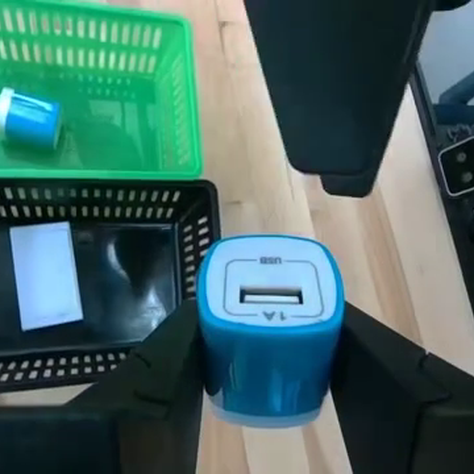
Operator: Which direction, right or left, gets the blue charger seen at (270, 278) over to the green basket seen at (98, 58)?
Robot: left
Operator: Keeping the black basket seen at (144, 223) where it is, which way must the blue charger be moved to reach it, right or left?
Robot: left
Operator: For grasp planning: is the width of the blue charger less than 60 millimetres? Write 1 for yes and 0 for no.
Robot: 1
